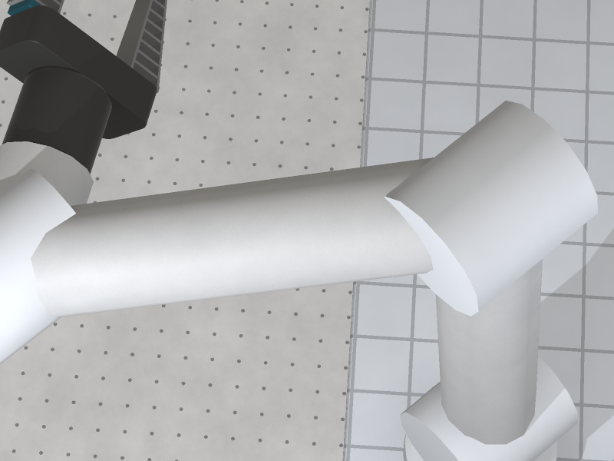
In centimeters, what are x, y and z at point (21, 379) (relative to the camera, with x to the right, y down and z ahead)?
(-29.8, 15.6, 227.2)

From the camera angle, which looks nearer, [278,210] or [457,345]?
[278,210]

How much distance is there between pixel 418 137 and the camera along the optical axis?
169.5 cm

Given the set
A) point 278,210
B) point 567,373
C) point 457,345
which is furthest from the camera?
point 567,373

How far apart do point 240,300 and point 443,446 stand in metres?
0.855

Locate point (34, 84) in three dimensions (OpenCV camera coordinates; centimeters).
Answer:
(-16.7, -8.9, 133.5)

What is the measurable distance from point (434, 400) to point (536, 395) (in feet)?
0.230

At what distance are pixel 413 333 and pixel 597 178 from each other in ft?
0.632

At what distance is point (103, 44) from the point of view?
7.919ft

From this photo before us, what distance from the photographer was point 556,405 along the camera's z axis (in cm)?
148.5

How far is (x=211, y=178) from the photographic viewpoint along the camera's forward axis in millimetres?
2356

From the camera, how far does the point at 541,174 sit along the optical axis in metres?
1.196

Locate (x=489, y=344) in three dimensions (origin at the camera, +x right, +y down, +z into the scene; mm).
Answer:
(111, 69, 1322)

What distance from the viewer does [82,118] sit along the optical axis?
1.326 metres

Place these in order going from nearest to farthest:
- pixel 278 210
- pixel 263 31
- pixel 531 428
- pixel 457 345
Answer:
pixel 278 210, pixel 457 345, pixel 531 428, pixel 263 31

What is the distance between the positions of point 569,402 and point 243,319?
844mm

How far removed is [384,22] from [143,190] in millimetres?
674

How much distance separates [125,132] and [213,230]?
6.93 inches

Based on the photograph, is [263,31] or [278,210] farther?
[263,31]

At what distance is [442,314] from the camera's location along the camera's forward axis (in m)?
1.325

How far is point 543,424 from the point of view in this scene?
4.871 ft

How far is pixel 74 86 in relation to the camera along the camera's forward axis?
1331mm

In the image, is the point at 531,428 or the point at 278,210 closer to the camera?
the point at 278,210
